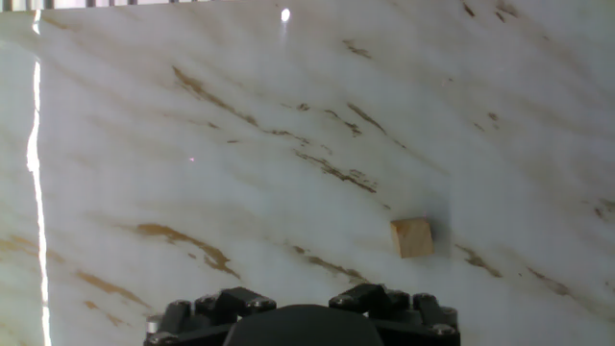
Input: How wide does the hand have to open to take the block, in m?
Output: 0.034
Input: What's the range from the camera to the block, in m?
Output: 0.398
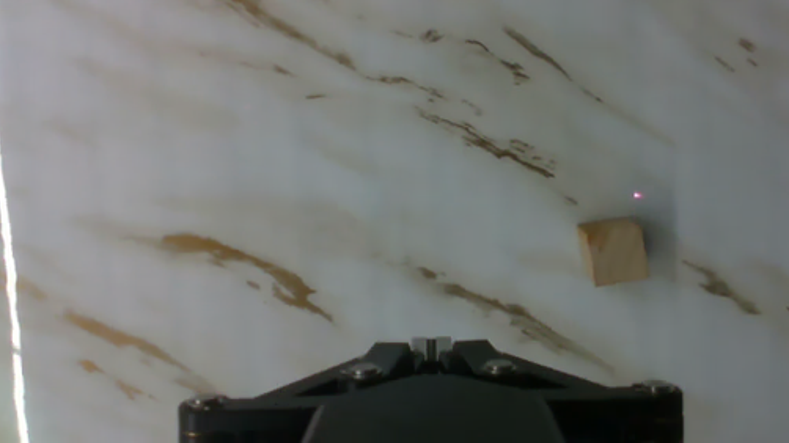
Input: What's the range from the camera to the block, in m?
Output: 0.396
